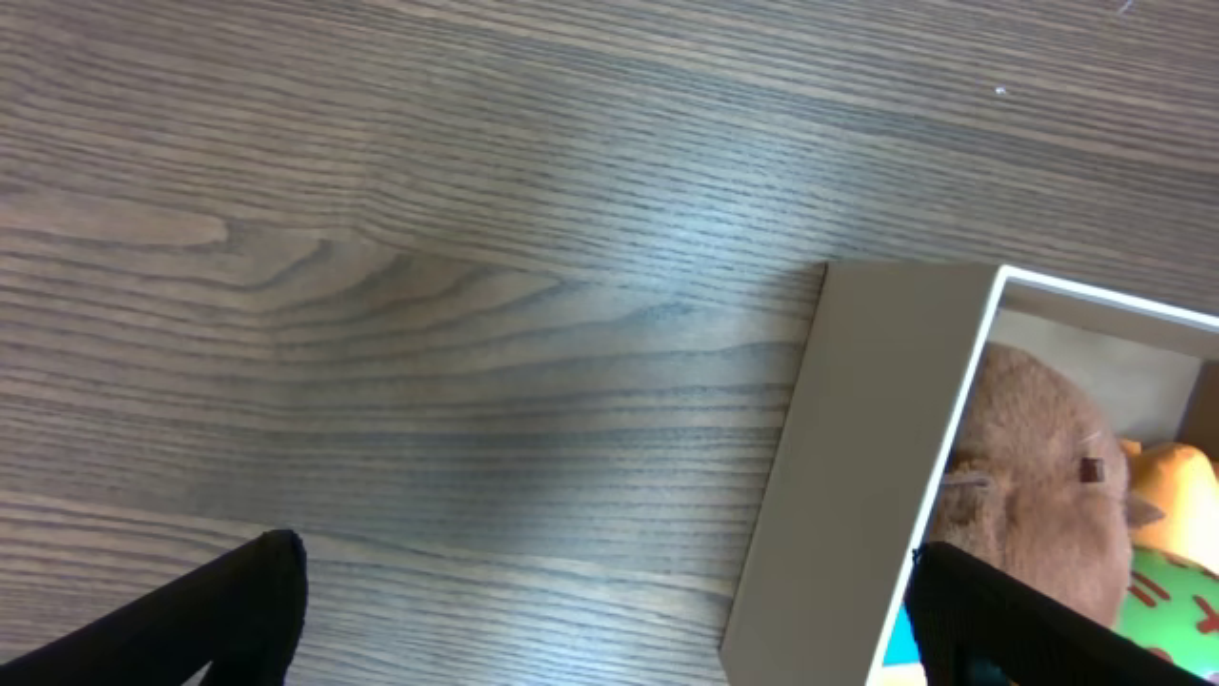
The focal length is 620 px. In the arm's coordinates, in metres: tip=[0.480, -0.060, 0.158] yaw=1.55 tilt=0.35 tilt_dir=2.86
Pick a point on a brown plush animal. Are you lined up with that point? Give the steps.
Brown plush animal: pixel (1039, 511)
Spot straight below the gripper: (572, 377)
Error right in the image: about 0.124 m
Error up in the image: about -0.019 m
Image right, in the arm's axes = (cos(yaw), sin(yaw)) = (cos(1.55), sin(1.55)) = (0.021, 1.000)
Image up, in the arm's axes = (-sin(yaw), cos(yaw)) = (-1.000, 0.021)
Move = error right * image right + error up * image up = 0.124 * (0.021, 1.000) + (-0.019) * (-1.000, 0.021) = (0.022, 0.124) m
New position = tip + move = (0.480, -0.060) + (0.022, 0.124) = (0.502, 0.064) m
Length of the move = sqrt(0.022^2 + 0.124^2) = 0.126 m
Lined up (within 0.02 m)? 0.126 >= 0.02, so no
